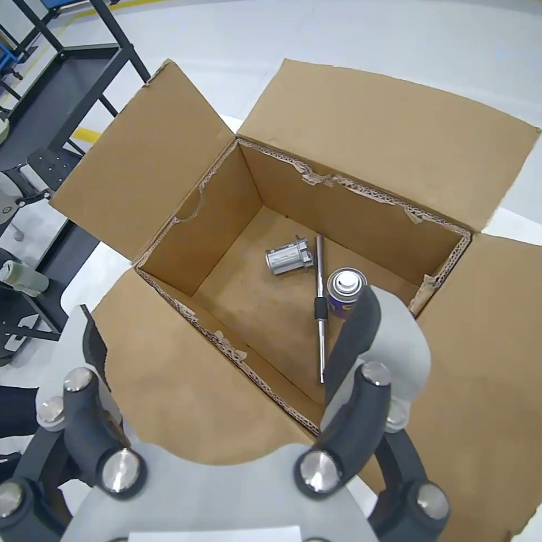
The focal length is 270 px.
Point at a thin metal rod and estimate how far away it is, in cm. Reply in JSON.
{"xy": [319, 295], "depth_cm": 40.6}
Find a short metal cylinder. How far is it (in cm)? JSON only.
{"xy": [285, 258], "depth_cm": 41.6}
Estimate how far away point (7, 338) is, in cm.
111.1
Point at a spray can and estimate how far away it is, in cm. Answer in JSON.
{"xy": [345, 293], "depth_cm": 32.0}
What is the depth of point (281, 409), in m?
0.241
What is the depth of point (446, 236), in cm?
25.2
